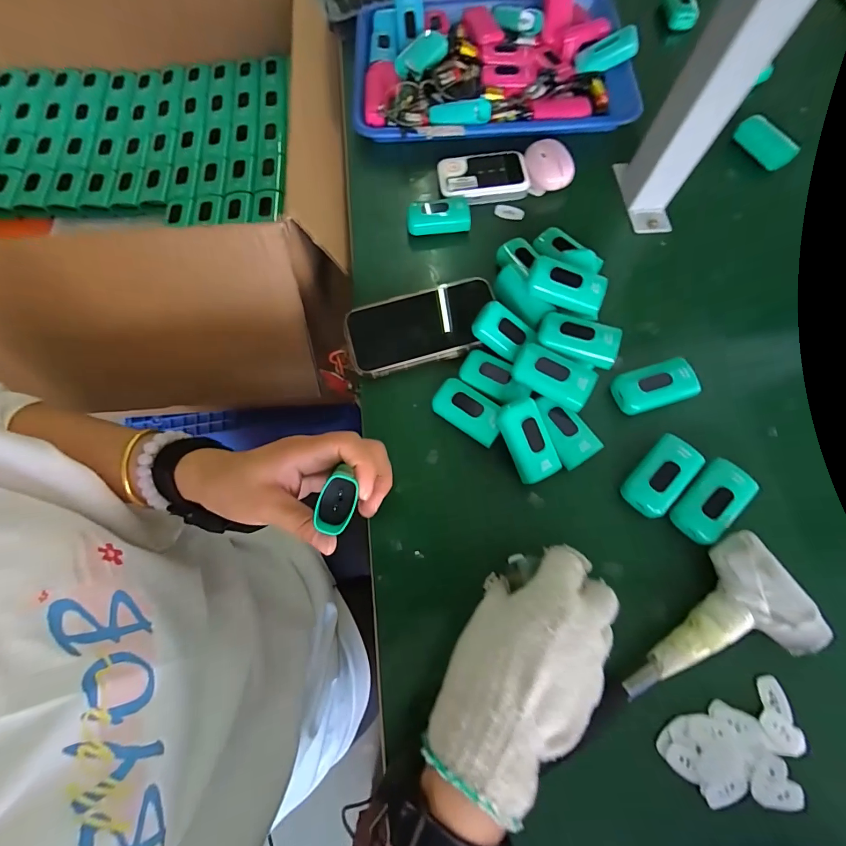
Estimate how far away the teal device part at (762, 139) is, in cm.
46.8
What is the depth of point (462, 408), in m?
0.339
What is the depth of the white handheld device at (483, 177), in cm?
44.8
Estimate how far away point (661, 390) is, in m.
0.347
